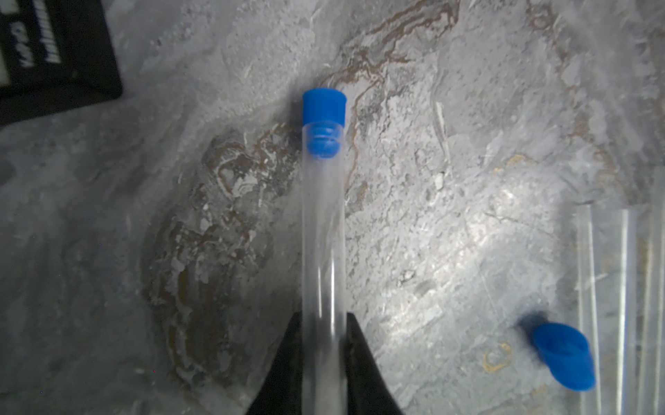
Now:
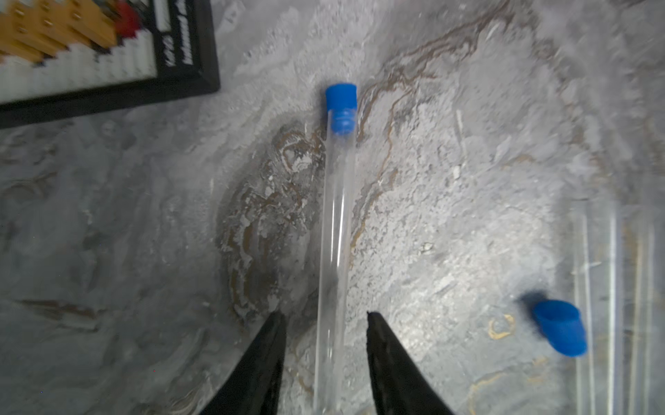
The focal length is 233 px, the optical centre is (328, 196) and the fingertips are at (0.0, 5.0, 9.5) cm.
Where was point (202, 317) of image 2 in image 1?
[137, 387]
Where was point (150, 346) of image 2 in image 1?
out of view
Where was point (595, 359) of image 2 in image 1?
[602, 381]
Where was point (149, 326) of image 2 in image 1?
[69, 405]
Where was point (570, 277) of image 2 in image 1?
[572, 293]
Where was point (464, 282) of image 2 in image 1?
[453, 312]
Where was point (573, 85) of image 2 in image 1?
[576, 62]
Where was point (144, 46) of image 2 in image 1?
out of view
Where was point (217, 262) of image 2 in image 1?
[147, 319]
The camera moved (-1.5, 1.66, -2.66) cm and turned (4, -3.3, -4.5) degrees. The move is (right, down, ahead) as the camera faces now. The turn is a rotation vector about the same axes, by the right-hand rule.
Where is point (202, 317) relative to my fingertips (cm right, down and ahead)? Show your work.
In image 1: (137, 387)
Lens distortion: small
With the camera's turn undone = (137, 387) rotated by (-4, 3.3, 4.5) degrees = (133, 390)
Disparity in y = 390 - 317 = 73 px
Pixels from centre = 390 - 196 = 194 px
Depth = (focal length · move down - pixels from centre · move ahead) / disparity = (233 · 1.66 - 194 · (-2.66)) / 73 = (386.78 - (-516.04)) / 73 = 902.82 / 73 = 12.4 cm
Right of the camera ≈ -6.7 cm
Down from the camera ≈ 6.1 cm
From the fingertips = (right, down, depth) - fingertips = (-6.7, 6.1, 12.4) - (0.0, 5.0, 9.5) = (-6.7, 1.1, 2.9) cm
Between the fingers? no
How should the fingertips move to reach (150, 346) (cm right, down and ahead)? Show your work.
In image 1: out of view, so can't triangulate
Depth ≈ 12.9 cm
Right of the camera ≈ -9.9 cm
Down from the camera ≈ 7.8 cm
From the fingertips = (right, down, depth) - fingertips = (-9.9, 7.8, 12.9) - (0.0, 5.0, 9.5) = (-9.9, 2.8, 3.4) cm
Between the fingers? no
